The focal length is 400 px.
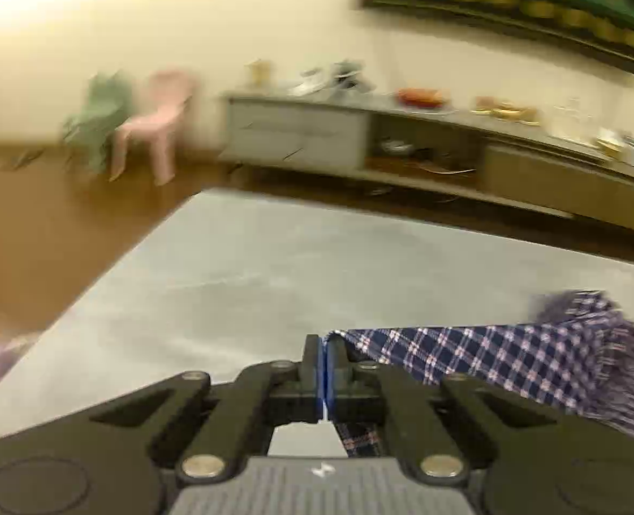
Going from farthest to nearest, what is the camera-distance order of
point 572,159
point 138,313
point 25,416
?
1. point 572,159
2. point 138,313
3. point 25,416

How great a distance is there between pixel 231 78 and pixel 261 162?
1.894 feet

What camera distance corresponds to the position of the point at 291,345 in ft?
1.298

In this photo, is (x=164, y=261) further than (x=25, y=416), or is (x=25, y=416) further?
(x=164, y=261)

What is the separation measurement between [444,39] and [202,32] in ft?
4.137

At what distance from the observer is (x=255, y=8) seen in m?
1.749

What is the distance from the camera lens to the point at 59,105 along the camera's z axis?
2.235 meters

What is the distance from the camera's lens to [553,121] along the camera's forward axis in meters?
1.609

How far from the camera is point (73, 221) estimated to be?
5.599 ft

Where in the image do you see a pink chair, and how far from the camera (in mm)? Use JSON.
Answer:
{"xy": [155, 121], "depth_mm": 1932}

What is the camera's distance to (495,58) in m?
1.615

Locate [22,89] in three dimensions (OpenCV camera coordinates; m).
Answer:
(-2.219, -1.254, 2.217)

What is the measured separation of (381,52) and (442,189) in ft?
2.443

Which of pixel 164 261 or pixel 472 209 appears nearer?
pixel 164 261

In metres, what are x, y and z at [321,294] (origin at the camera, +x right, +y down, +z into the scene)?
(0.005, 0.043, 0.467)

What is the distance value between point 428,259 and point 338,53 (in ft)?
5.233

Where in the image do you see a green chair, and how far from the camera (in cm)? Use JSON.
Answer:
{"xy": [98, 121], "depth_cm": 196.1}

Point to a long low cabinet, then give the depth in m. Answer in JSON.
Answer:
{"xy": [456, 148], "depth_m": 1.728}

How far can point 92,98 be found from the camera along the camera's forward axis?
2.088 m

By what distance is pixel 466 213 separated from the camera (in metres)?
1.767

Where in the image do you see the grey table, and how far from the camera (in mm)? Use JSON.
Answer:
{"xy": [241, 267], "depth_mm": 501}
